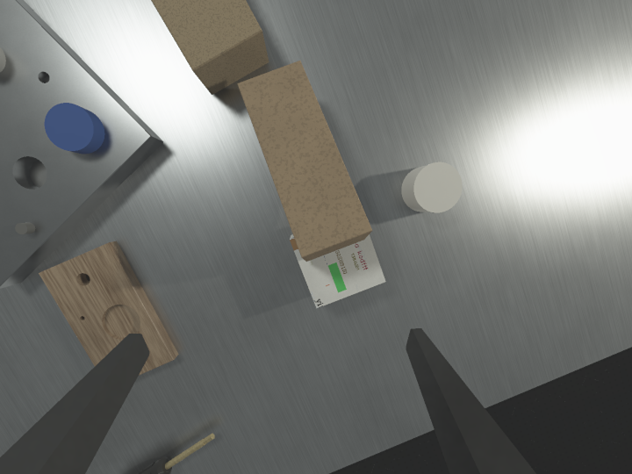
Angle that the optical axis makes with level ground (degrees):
82
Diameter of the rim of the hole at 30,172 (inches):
1.0
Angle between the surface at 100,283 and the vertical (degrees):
90
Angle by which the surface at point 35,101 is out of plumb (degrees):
90
